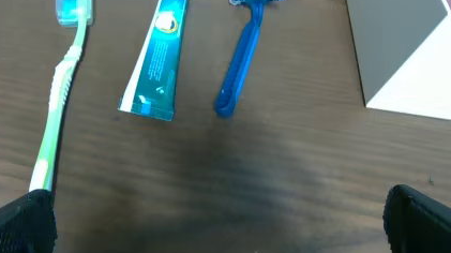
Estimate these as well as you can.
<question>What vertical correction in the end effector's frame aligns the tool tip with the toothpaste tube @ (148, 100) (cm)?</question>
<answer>You'd move 3.4cm down.</answer>
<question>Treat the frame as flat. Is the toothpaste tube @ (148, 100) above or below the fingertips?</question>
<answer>The toothpaste tube @ (148, 100) appears above the fingertips in the frame.</answer>
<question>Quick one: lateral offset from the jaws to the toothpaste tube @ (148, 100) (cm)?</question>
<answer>Approximately 4.0cm to the left.</answer>
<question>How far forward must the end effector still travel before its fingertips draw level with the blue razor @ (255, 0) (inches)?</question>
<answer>The blue razor @ (255, 0): 8.5in.</answer>
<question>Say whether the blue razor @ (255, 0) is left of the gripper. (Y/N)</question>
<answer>N</answer>
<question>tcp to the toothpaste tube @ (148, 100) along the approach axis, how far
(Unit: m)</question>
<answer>Roughly 0.121m ahead of the tips.</answer>
